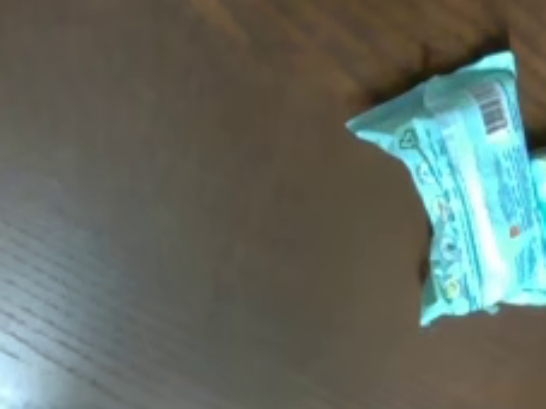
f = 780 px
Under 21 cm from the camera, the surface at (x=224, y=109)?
No

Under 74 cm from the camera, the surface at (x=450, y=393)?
Yes

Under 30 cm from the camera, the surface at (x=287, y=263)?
No

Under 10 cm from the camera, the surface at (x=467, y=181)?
No

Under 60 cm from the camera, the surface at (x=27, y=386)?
Yes

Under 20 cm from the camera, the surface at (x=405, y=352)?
No

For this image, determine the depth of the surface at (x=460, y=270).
36.2 cm

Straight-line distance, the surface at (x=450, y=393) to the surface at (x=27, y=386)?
21.4 cm

